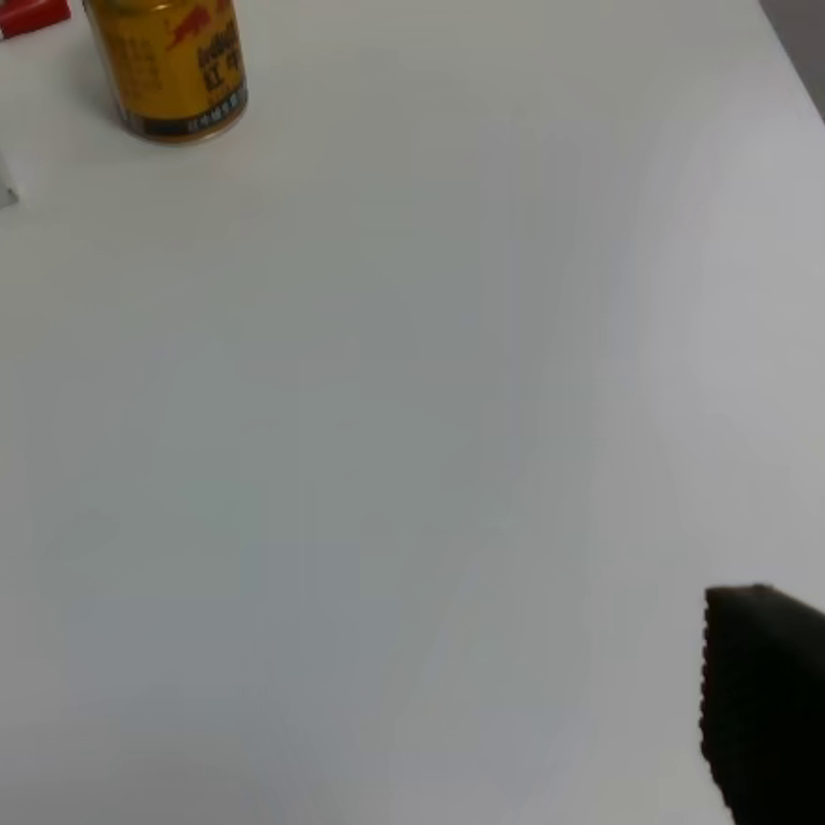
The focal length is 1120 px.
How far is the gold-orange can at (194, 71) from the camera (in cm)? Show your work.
Actual span ≈ 6.6 cm
Edges: (107, 71), (244, 71)
Apparent span = 244 − 107 = 137 px
Depth = focal length × actual span / apparent span = 1120 × 6.6 / 137 = 54.0 cm
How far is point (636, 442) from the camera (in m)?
0.430
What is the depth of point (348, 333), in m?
0.477
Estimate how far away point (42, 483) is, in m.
0.439
